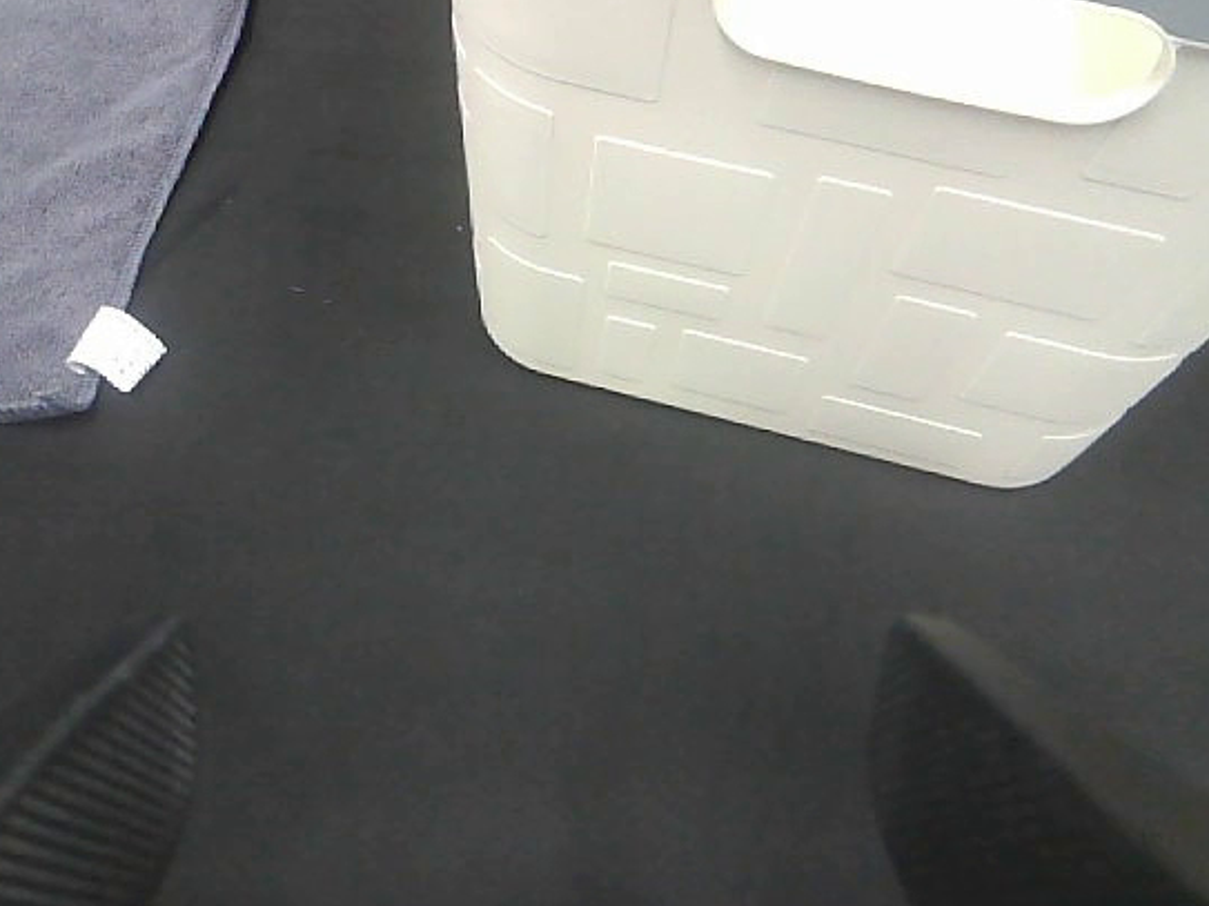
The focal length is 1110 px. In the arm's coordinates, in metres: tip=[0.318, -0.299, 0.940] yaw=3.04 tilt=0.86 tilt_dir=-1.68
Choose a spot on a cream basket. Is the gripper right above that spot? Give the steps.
Cream basket: at (827, 245)
Going straight down, the gripper lands at: (511, 883)
Offset right in the picture ≈ 0.081 m
Offset up in the picture ≈ 0.147 m
Picture right, in the arm's axes = (cos(yaw), sin(yaw)) = (cos(3.04), sin(3.04)) = (-0.995, 0.101)
Picture up, in the arm's axes = (-sin(yaw), cos(yaw)) = (-0.101, -0.995)
Move = offset right · picture right + offset up · picture up = 0.081 · (-0.995, 0.101) + 0.147 · (-0.101, -0.995) = (-0.095, -0.138) m
Target = tip + move = (0.318, -0.299) + (-0.095, -0.138) = (0.223, -0.437) m
Length of the move = √((-0.095)² + (-0.138)²) = 0.168 m
Lined up (within 0.02 m)? 0.168 ≥ 0.02, so no
